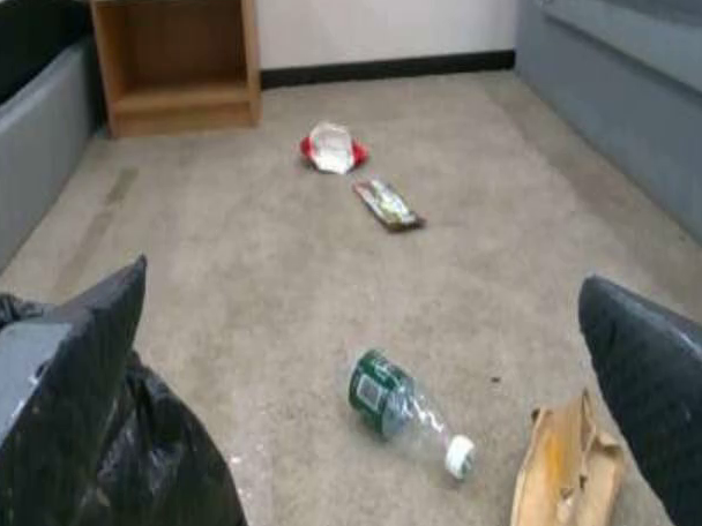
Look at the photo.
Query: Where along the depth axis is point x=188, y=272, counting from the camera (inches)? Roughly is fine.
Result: About 38 inches.
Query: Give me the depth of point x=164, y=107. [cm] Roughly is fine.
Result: About 152 centimeters.
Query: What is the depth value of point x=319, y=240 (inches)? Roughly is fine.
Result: About 41 inches.
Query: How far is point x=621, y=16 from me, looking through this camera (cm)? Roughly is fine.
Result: About 115 centimeters.
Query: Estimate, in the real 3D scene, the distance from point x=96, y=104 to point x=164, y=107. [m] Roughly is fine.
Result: About 0.20 meters.
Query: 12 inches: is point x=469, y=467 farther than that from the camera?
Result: Yes.
